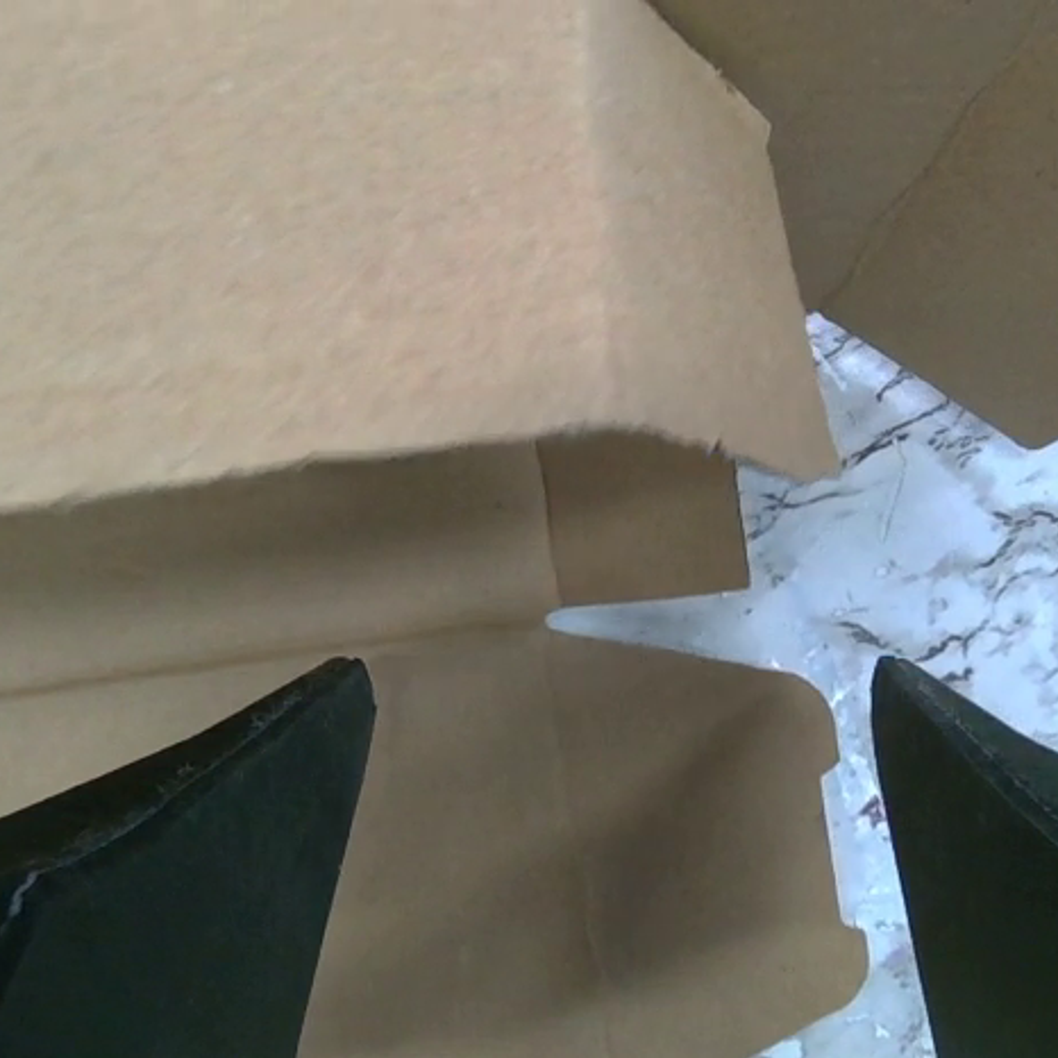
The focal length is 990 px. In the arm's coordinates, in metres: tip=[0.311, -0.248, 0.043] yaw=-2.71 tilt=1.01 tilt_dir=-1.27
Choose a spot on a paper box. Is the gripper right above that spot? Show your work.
Paper box: at (250, 316)
Going straight down, the gripper lands at: (590, 679)
Gap right in the picture ≈ -0.040 m
Gap up in the picture ≈ 0.026 m
Picture right, in the arm's axes = (cos(yaw), sin(yaw)) = (cos(-2.71), sin(-2.71)) = (-0.908, -0.418)
Picture up, in the arm's axes = (-sin(yaw), cos(yaw)) = (0.418, -0.908)
Move = gap right × picture right + gap up × picture up = -0.040 × (-0.908, -0.418) + 0.026 × (0.418, -0.908) = (0.047, -0.007) m
Target = tip + move = (0.311, -0.248) + (0.047, -0.007) = (0.358, -0.255) m
Distance to move = √(0.047² + (-0.007)²) = 0.048 m
Lined up (within 0.02 m)? 0.048 ≥ 0.02, so no
